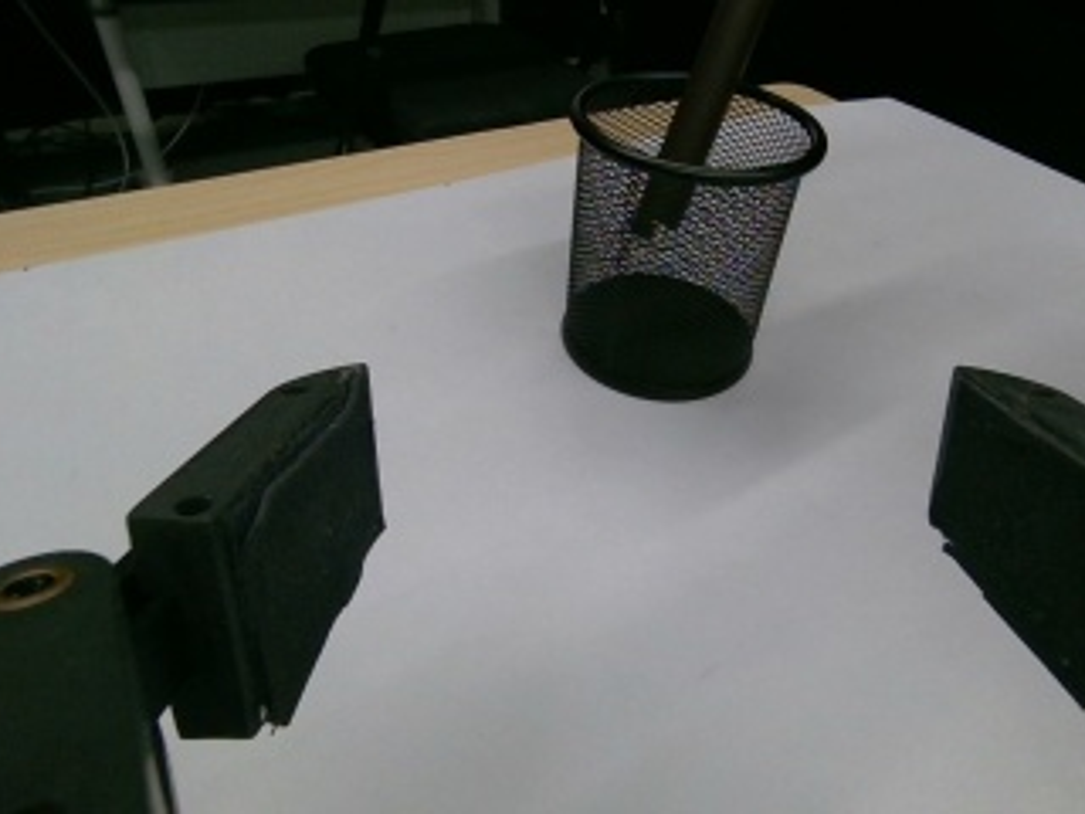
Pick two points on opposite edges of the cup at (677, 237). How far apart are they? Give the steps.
Real size: about 7.5 cm
Endpoints: (573, 234), (780, 241)
Size in the image = sqrt((780 - 573)^2 + (241 - 234)^2) = 207 px
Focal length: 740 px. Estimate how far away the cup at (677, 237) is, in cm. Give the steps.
Depth = focal length * real size / size in the image = 740 * 7.5 / 207 = 26.8 cm
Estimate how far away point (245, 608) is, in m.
0.07
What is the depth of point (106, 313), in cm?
30.0
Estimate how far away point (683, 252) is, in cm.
25.3
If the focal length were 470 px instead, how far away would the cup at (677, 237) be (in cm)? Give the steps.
Depth = focal length * real size / size in the image = 470 * 7.5 / 207 = 17.0 cm
